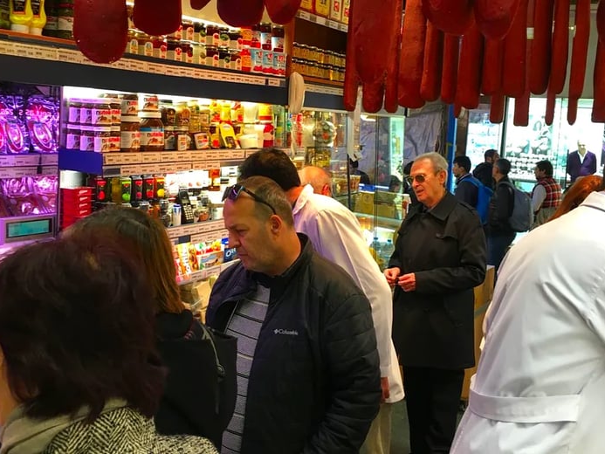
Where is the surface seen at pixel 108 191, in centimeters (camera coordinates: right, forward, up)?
(-98, 343, 18)

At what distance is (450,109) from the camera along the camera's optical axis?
33.0 feet

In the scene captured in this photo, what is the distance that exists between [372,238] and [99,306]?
531 cm

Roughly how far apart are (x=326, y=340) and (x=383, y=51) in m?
0.92

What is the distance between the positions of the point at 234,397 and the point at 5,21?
6.18 ft

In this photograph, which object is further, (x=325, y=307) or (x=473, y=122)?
(x=473, y=122)

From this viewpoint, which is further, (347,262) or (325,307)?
(347,262)

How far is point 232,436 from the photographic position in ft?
7.18

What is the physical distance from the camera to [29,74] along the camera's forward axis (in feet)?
8.94

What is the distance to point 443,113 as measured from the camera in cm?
981

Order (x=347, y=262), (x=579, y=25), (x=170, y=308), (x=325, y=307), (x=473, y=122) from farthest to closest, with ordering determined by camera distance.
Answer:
(x=473, y=122), (x=347, y=262), (x=579, y=25), (x=325, y=307), (x=170, y=308)

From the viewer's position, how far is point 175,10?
152 cm

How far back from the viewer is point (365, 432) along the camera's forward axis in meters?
2.17

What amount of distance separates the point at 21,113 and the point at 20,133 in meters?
0.09

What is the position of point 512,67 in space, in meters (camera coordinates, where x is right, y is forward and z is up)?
(0.79, 2.54, 0.60)

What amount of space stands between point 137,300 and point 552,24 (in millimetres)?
2252

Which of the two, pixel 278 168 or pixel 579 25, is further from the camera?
pixel 278 168

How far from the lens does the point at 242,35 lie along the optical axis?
13.7ft

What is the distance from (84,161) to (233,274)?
123 cm

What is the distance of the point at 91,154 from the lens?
319cm

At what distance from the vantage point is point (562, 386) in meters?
1.57

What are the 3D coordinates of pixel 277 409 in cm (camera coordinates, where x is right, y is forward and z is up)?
(-8, 213, -58)

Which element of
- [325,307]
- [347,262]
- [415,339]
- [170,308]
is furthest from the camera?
[415,339]
